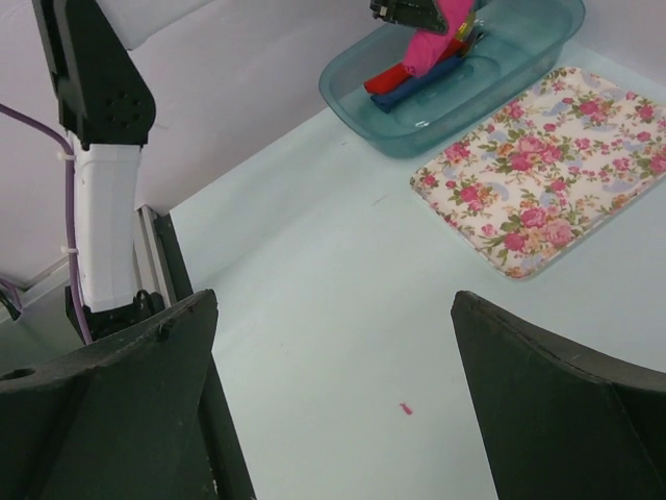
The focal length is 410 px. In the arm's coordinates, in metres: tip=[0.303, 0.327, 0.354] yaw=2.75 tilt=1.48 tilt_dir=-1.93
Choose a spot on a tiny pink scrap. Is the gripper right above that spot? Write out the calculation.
Tiny pink scrap: at (406, 409)
Going straight down, the gripper lands at: (440, 442)
Gap right in the picture ≈ -0.032 m
Gap up in the picture ≈ 0.035 m
Picture right, in the arm's axes = (cos(yaw), sin(yaw)) = (cos(2.75), sin(2.75)) = (-0.924, 0.382)
Picture up, in the arm's axes = (-sin(yaw), cos(yaw)) = (-0.382, -0.924)
Move = gap right × picture right + gap up × picture up = -0.032 × (-0.924, 0.382) + 0.035 × (-0.382, -0.924) = (0.016, -0.045) m
New position = tip + move = (0.303, 0.327) + (0.016, -0.045) = (0.319, 0.282) m
Distance to move = √(0.016² + (-0.045)²) = 0.048 m
Lined up (within 0.02 m)? 0.048 ≥ 0.02, so no
